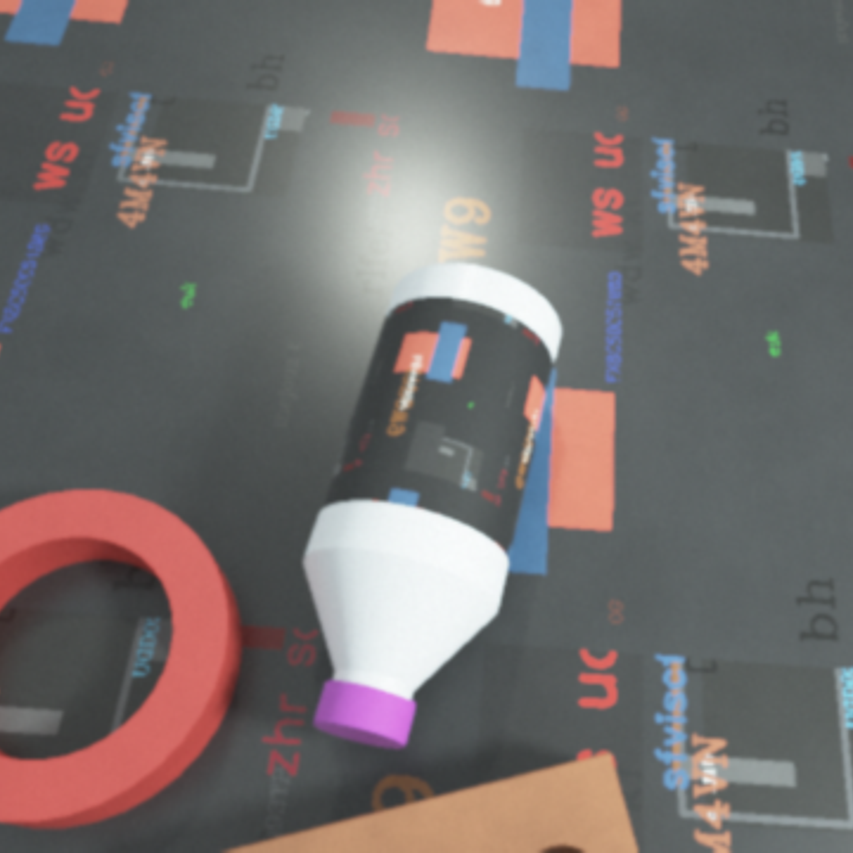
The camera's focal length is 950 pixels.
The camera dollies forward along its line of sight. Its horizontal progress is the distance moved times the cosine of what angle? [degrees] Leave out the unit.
63
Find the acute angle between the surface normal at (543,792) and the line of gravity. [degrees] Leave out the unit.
0
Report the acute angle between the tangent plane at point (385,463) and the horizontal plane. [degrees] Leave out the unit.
21
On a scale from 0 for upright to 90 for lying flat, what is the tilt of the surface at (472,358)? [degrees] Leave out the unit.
78
